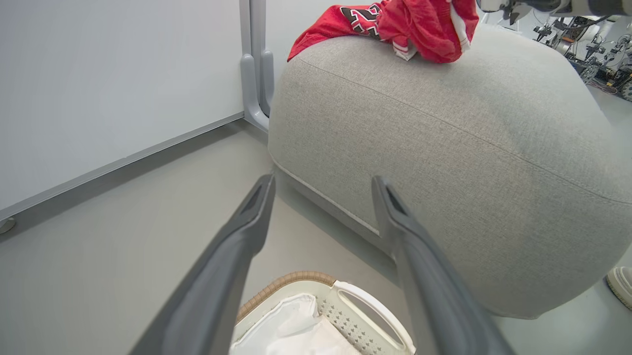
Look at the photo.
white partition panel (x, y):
column 98, row 74
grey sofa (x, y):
column 444, row 148
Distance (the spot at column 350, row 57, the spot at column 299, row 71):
3.4 inches.
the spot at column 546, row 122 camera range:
11.5 inches.
